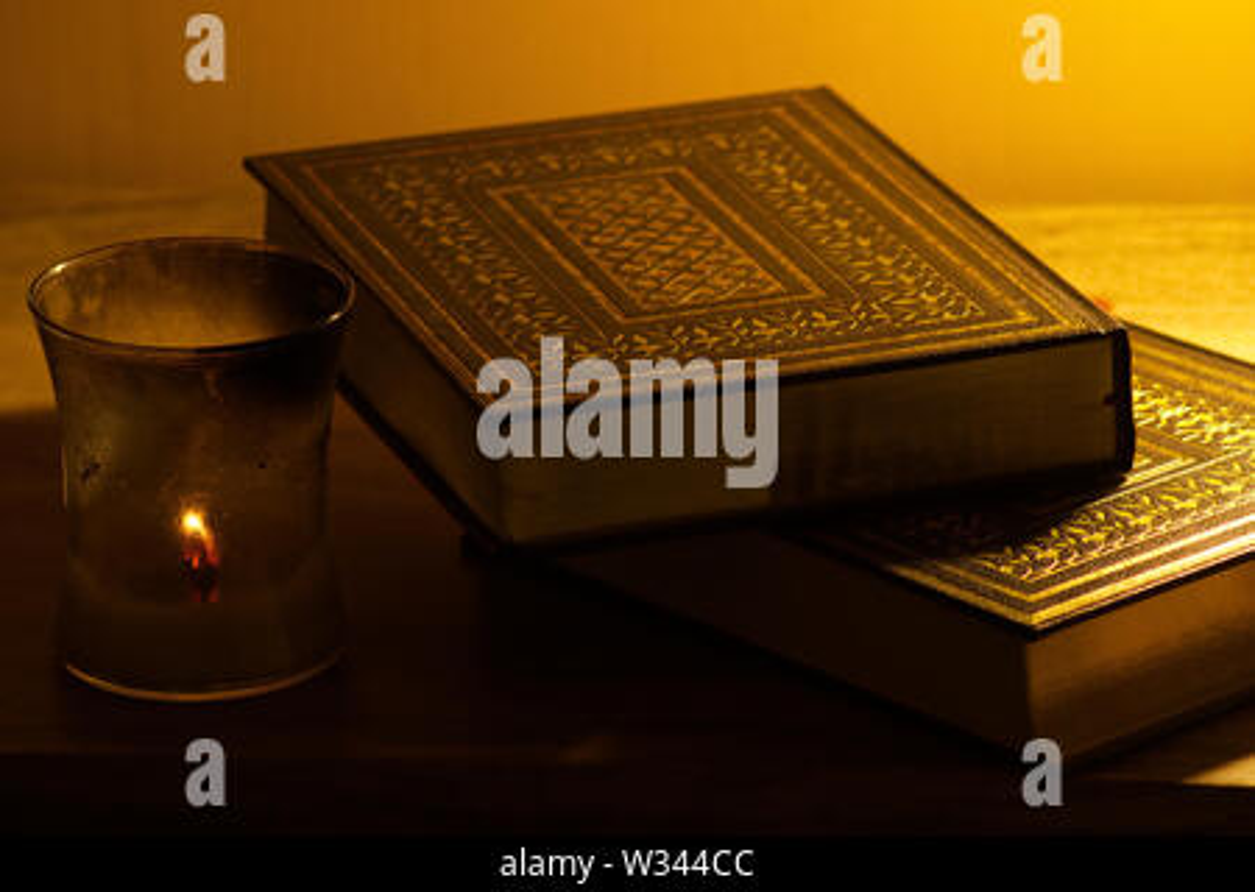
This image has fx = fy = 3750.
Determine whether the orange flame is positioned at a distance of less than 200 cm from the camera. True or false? true
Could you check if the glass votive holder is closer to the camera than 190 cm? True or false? true
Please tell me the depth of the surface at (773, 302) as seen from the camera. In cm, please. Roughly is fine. 87 cm
